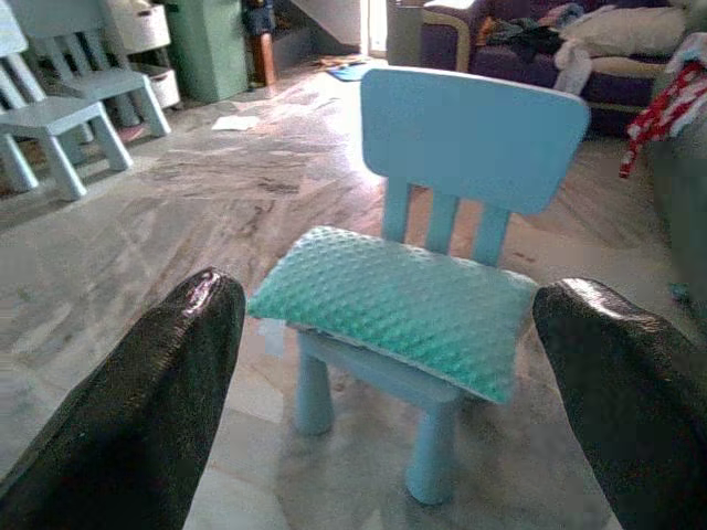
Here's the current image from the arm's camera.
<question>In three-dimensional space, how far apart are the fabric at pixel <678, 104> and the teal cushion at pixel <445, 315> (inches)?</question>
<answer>47.1</answer>
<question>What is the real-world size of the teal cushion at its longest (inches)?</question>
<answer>15.6</answer>
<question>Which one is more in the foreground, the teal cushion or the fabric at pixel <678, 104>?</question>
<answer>teal cushion</answer>
